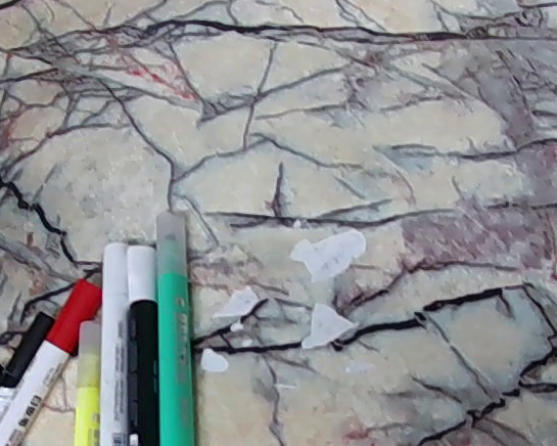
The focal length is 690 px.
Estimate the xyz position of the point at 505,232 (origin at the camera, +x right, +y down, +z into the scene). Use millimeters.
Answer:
(103, 2, 297)

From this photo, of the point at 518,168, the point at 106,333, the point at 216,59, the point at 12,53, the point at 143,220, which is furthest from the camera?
the point at 12,53

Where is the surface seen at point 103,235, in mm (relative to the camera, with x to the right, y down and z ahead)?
(-98, 7, 381)

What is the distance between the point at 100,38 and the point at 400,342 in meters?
0.316

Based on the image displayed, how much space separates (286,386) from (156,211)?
5.11 inches

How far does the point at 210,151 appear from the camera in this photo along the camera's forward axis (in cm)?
38.1

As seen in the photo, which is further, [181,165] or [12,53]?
[12,53]

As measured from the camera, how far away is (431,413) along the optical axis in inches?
10.64

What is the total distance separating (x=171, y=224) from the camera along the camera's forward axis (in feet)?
1.165

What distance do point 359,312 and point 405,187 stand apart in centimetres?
6.6

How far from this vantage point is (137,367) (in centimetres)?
31.3

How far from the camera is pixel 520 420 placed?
25.5 cm

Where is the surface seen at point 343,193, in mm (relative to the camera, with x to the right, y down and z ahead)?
(32, -15, 337)

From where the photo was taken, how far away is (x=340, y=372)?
293 mm

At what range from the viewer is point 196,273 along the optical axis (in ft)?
1.132

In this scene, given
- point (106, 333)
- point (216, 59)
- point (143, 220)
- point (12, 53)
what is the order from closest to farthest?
point (106, 333)
point (143, 220)
point (216, 59)
point (12, 53)

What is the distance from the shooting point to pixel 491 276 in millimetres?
290

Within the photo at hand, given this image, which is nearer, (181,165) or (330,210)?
(330,210)

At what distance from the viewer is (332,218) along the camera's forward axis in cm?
33.2

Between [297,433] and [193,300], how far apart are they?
0.089 m

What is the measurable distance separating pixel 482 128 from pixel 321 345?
133 mm

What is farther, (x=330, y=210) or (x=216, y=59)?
(x=216, y=59)

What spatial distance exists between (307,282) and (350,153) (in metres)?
0.072
